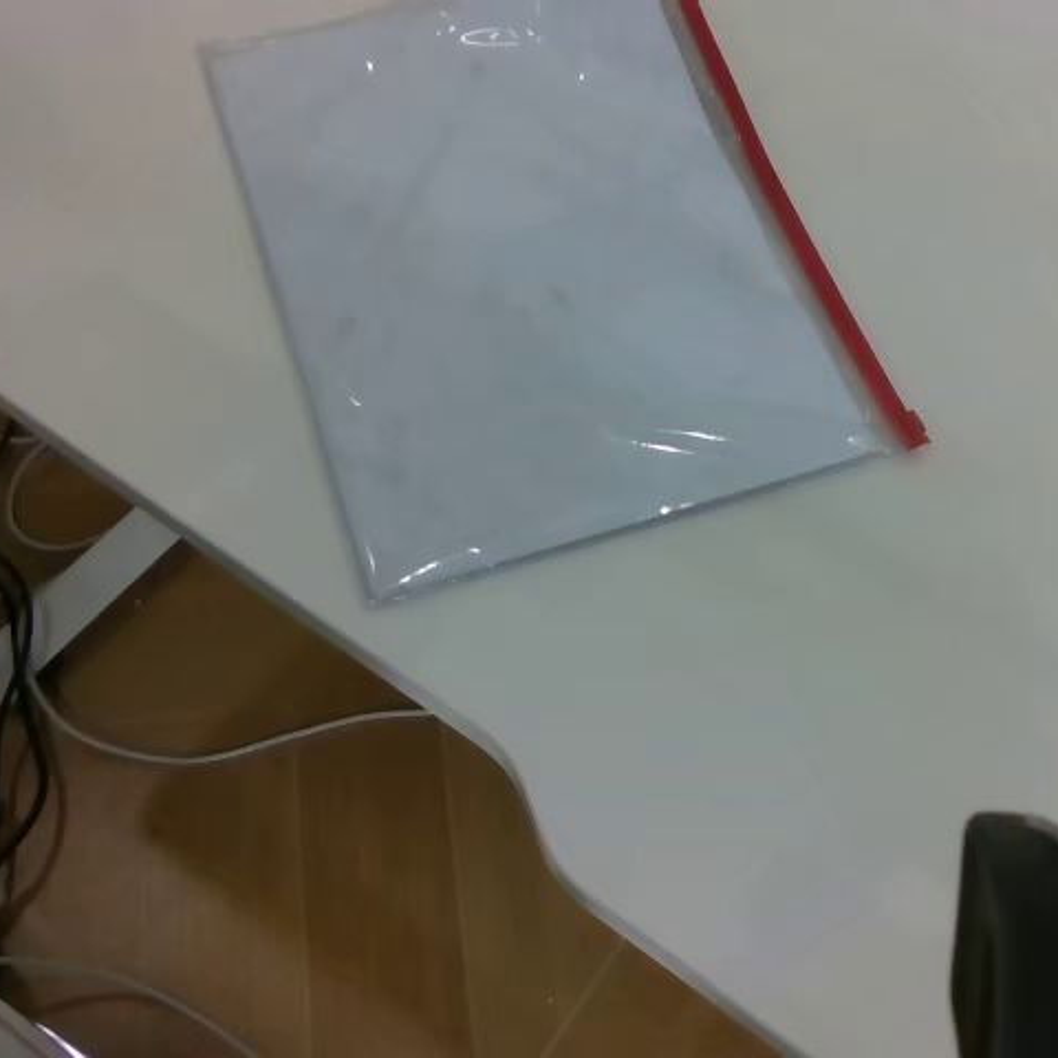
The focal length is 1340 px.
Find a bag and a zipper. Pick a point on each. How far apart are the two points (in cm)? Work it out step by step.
Bag: pixel (538, 289), depth ≈ 59.3 cm
Zipper: pixel (801, 245), depth ≈ 61.0 cm
Offset across the image ≈ 12.0 cm
Depth offset = 61.0 - 59.3 = 1.7 cm
Total distance = √(offset across the image² + depth offset²) = √(12.0² + 1.7²) = 12.1 cm
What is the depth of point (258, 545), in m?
0.53
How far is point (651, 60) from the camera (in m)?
0.66
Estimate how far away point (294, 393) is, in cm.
56.2
